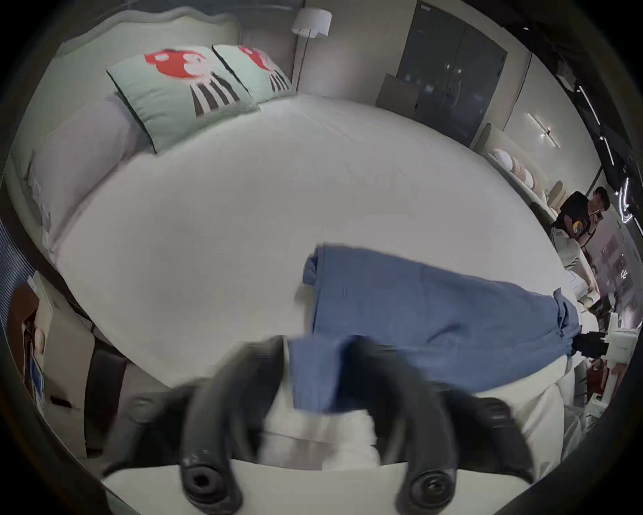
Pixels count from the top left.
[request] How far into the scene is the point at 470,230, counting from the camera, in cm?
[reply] Roughly 26.8 cm from the viewpoint.
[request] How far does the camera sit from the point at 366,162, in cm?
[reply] I'd estimate 33.8 cm.
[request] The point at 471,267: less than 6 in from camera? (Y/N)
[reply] N.
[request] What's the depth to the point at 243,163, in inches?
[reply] 10.8 in from the camera.
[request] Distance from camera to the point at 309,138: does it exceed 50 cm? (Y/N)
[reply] N.
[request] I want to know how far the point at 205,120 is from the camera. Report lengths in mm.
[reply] I'd estimate 338 mm.
